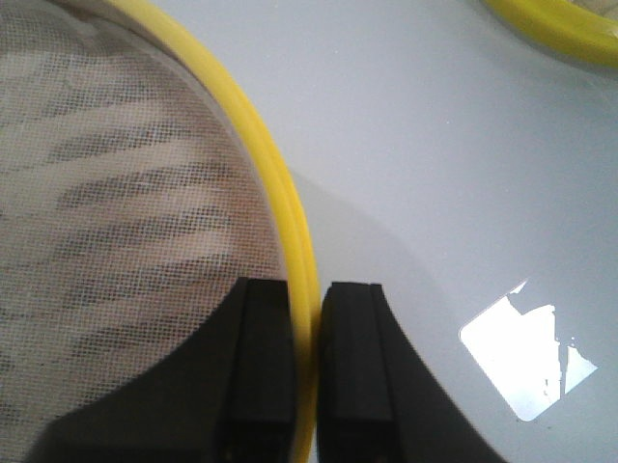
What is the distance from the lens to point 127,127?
14.8 cm

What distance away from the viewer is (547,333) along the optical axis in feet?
0.772

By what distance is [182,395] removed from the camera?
7.1 centimetres

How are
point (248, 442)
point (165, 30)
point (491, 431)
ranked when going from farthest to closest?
point (491, 431) > point (165, 30) > point (248, 442)

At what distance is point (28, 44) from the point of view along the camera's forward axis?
0.150 metres

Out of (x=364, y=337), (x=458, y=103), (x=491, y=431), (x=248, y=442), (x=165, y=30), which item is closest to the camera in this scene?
(x=248, y=442)

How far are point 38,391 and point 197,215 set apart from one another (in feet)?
0.229

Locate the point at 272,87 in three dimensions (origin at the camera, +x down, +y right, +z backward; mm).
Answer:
(-67, -20, -257)

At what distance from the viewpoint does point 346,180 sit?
0.816ft

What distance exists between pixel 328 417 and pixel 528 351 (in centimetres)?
19.3

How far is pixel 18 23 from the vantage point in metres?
0.148

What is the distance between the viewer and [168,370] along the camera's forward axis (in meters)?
0.077

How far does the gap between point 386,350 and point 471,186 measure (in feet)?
0.583

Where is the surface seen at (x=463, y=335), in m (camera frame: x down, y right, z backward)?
(0.062, 0.076, -0.235)

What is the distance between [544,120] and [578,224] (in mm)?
57

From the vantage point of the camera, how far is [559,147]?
251 mm

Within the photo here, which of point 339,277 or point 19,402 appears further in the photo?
point 339,277

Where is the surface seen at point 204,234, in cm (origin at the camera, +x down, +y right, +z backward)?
(0.7, -3.2, -14.3)

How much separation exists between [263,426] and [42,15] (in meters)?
0.140

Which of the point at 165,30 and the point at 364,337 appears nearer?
the point at 364,337

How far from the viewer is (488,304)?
238mm

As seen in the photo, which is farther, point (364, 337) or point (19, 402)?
point (19, 402)

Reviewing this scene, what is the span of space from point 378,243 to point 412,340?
5.1 centimetres
